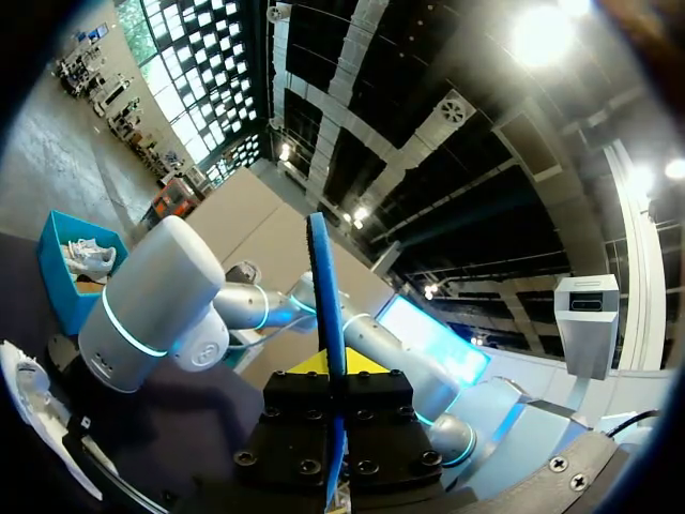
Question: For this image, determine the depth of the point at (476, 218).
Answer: 5.151 m

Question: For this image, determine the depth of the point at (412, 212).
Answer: 6.965 m

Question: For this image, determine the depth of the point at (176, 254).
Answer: 0.152 m

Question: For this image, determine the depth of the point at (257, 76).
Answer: 5.516 m

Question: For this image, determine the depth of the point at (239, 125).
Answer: 7.119 m

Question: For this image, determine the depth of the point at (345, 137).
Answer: 6.288 m

